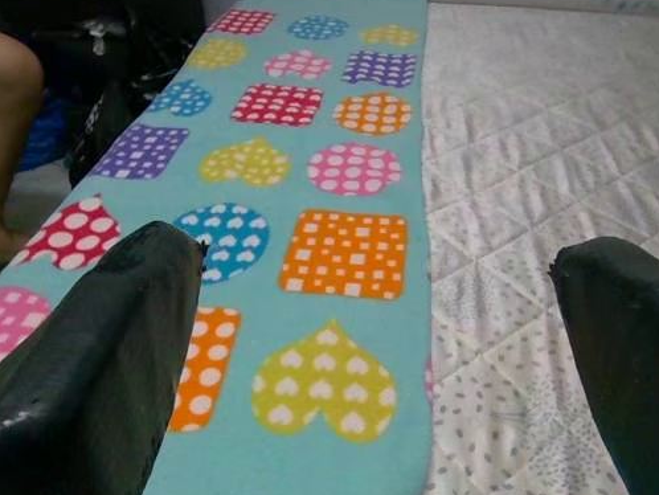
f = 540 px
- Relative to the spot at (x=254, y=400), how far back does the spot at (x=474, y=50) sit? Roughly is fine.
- approx. 60 centimetres
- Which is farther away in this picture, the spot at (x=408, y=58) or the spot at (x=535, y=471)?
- the spot at (x=408, y=58)
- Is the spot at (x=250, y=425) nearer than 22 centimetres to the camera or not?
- no
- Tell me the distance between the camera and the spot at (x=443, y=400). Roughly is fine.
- approx. 49 centimetres
